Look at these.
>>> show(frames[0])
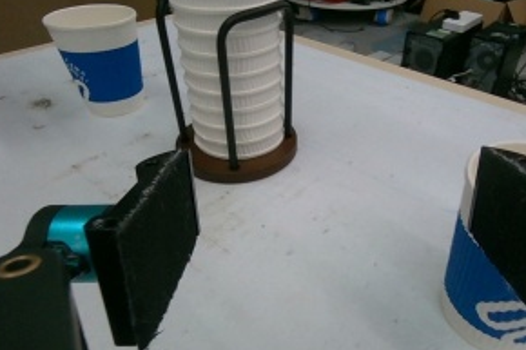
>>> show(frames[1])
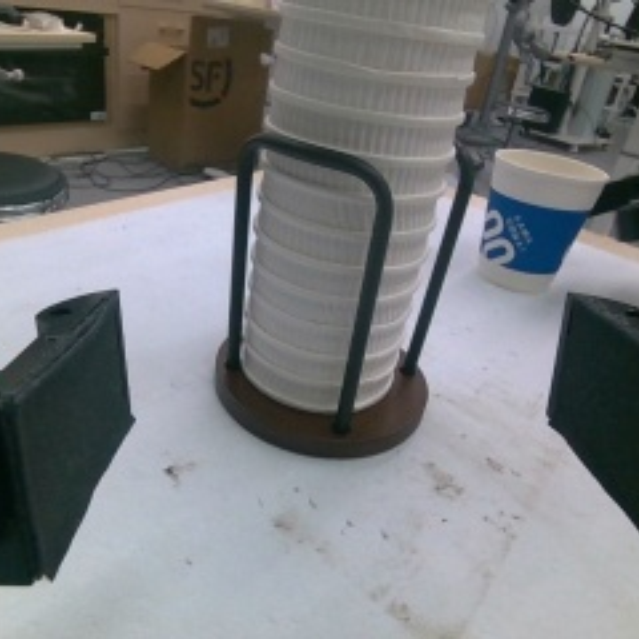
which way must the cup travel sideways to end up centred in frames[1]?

left

